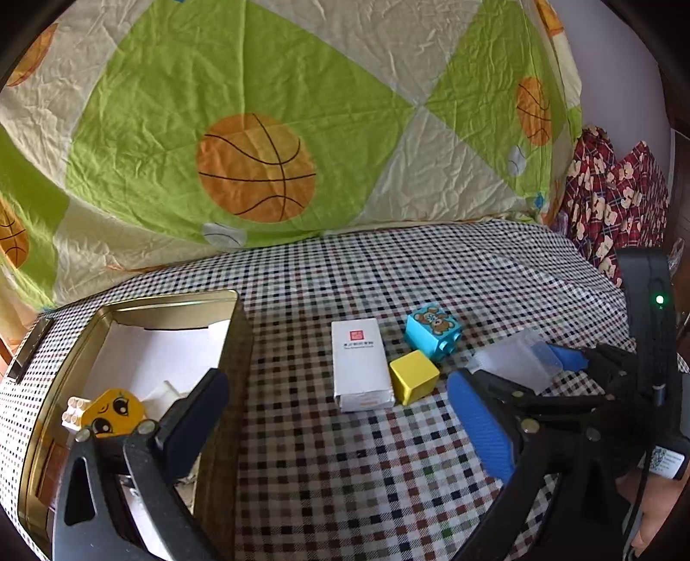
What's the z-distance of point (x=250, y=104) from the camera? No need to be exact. 25 cm
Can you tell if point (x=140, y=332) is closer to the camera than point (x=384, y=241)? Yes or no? Yes
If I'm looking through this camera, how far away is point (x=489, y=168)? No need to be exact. 39 cm
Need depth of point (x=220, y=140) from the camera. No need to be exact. 26 cm
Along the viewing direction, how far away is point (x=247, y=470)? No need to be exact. 14 cm
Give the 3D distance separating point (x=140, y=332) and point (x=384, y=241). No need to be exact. 36 cm
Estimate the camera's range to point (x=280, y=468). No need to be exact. 15 cm
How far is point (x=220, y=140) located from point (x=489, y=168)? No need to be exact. 44 cm
